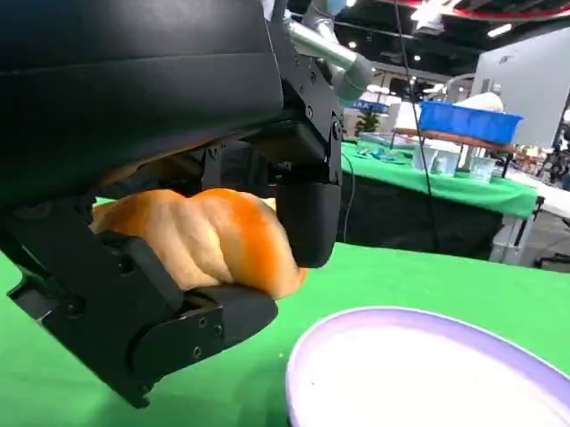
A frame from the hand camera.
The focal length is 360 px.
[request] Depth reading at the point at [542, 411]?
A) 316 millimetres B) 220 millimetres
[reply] B
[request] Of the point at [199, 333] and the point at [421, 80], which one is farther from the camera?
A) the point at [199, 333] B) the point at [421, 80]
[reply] B
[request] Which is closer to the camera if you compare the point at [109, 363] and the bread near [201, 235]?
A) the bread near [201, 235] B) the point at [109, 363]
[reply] B
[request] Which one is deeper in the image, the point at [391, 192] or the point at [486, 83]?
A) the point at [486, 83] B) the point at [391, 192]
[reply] A
